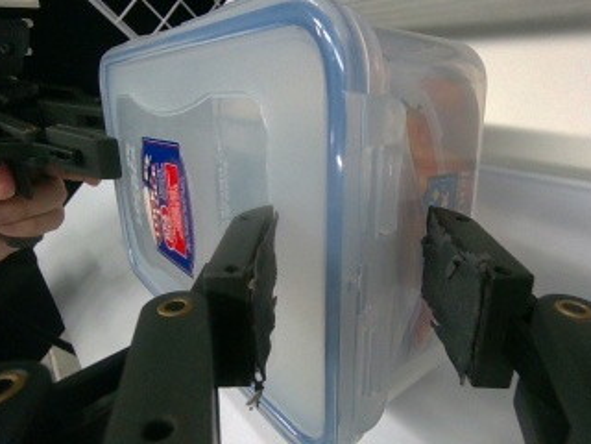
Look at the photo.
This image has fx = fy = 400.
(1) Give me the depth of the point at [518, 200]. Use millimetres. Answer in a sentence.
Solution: The depth is 183mm.
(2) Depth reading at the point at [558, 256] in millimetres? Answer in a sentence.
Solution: The point at [558, 256] sits about 161mm away.
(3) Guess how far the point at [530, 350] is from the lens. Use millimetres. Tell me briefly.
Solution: Somewhere near 66mm.
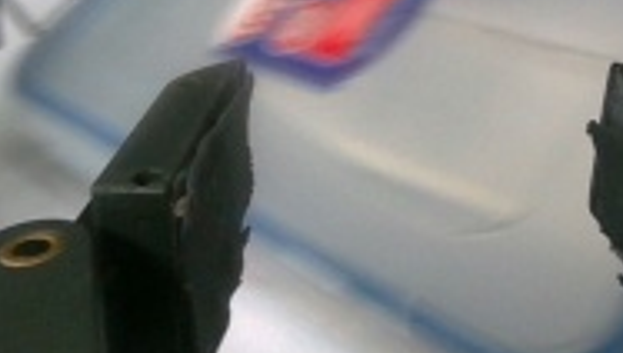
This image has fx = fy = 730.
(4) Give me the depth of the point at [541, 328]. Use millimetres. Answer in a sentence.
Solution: The depth is 199mm.
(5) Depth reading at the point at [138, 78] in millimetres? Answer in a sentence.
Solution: The point at [138, 78] sits about 313mm away.
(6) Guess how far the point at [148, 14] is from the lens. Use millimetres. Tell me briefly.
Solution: Somewhere near 336mm.
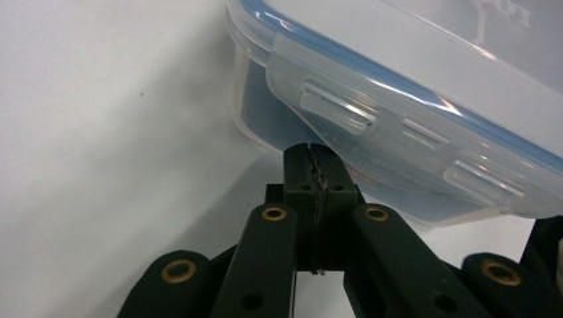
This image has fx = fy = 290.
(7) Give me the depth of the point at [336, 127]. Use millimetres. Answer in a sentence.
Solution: The depth is 89mm.
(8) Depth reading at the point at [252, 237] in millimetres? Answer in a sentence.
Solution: The point at [252, 237] sits about 65mm away.
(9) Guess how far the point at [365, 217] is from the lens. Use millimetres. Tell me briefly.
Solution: Somewhere near 73mm.
